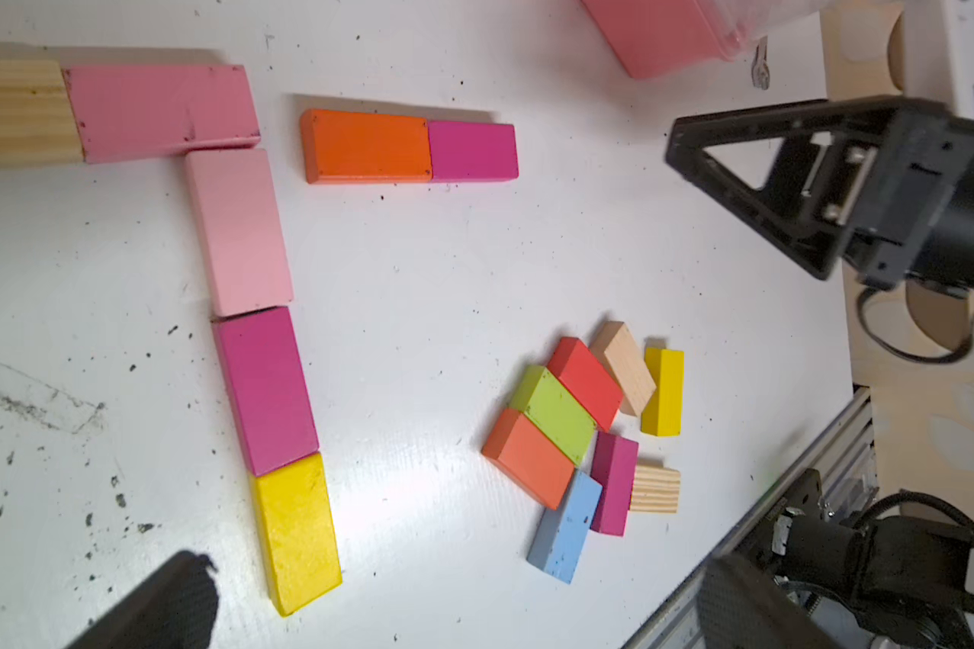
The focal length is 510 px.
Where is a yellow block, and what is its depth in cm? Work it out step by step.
Position in the image: (292, 502)
Edge pixels: (286, 466), (309, 603)
Apparent size = sqrt((309 - 286)**2 + (603 - 466)**2) = 139 px
True size ~ 5.7 cm
Depth = focal length * true size / apparent size = 510 * 5.7 / 139 = 20.9 cm
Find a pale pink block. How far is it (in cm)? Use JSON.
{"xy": [150, 111], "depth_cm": 18.6}
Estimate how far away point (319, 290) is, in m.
0.238
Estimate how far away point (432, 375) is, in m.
0.272
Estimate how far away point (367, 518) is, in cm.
25.0
